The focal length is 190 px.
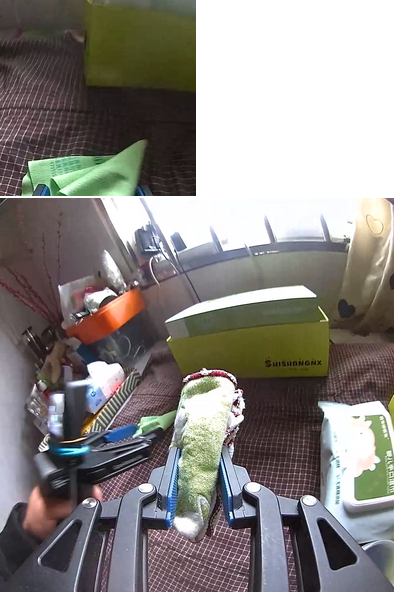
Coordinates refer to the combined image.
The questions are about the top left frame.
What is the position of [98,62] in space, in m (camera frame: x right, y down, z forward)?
(0.000, -0.037, 0.202)

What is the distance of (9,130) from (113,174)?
102 millimetres

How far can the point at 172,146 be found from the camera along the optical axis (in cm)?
16.2

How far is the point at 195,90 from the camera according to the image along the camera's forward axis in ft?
0.754

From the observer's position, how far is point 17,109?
179 millimetres

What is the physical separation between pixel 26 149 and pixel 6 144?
0.063 feet

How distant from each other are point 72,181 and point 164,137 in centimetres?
9.9

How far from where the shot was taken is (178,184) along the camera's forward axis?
5.25 inches

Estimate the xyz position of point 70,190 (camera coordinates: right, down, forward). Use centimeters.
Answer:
(-1.7, 5.4, 10.4)

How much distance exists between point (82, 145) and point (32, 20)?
0.337 metres

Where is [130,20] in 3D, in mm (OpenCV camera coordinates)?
(30, -75, 172)

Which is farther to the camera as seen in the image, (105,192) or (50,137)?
(50,137)

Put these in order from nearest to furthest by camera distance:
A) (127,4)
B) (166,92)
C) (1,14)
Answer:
(127,4), (166,92), (1,14)

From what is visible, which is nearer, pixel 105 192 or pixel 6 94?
pixel 105 192

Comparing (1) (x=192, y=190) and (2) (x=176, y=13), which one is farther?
(2) (x=176, y=13)

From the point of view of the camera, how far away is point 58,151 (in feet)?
0.479

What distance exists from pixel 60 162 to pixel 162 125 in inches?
4.15

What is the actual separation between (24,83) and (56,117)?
0.067 meters

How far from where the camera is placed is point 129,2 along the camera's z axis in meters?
0.162

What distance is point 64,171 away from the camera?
0.123m

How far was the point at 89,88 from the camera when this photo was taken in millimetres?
211

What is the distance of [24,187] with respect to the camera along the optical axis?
0.119 meters

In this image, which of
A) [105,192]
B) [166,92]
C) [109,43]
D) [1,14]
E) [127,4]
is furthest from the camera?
[1,14]
